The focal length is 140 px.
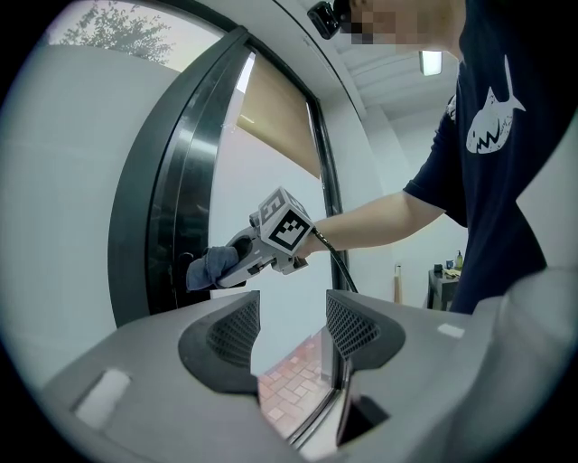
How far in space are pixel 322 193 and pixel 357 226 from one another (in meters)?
0.636

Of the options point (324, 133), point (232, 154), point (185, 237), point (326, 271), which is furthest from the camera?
point (324, 133)

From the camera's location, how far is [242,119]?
398 millimetres

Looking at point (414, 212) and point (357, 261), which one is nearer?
point (414, 212)

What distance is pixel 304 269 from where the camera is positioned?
0.574 metres

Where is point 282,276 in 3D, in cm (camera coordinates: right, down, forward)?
(-2.9, 16.7, 46.6)

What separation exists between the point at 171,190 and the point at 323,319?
0.823 meters

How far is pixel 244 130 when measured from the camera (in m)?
0.409

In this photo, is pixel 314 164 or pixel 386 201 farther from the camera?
pixel 314 164

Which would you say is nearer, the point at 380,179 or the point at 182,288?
the point at 182,288

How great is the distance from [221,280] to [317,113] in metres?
1.430

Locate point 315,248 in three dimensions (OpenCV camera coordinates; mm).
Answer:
(50, 38, 265)

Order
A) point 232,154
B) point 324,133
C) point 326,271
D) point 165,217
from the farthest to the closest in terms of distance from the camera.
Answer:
point 324,133, point 326,271, point 232,154, point 165,217

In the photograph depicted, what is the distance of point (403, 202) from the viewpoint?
225 millimetres

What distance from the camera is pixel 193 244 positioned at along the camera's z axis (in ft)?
0.816

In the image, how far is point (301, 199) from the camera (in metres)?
0.631

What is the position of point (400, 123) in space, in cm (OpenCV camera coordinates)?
(128.8, -123.8, 108.9)

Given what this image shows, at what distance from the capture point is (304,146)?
732 mm

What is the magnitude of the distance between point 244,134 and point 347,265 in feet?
2.897

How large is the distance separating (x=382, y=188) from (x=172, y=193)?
1031 millimetres

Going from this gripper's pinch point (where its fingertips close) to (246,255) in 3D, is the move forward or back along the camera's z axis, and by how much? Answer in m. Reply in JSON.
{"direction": "forward", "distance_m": 0.114}

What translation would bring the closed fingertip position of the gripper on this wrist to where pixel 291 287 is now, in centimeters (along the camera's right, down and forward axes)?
(-0.5, 16.7, 38.2)

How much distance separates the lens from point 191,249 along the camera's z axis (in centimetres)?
24.2

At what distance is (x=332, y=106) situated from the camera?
1.004 meters

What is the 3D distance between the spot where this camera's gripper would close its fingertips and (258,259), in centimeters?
11.4

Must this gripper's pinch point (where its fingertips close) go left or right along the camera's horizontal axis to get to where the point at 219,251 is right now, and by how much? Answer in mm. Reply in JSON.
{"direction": "left", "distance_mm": 125}

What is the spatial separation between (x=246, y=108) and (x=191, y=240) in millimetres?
517
